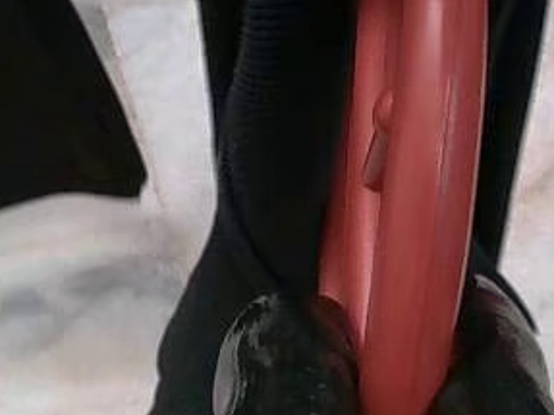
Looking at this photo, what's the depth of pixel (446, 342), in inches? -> Approx. 2.8 in.
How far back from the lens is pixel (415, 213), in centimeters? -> Approx. 7.0 cm.
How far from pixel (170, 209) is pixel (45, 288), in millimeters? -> Approx. 174 mm.
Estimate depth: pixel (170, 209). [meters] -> Approx. 0.951 m.
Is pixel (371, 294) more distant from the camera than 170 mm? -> No.
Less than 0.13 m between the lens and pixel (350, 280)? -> Yes.
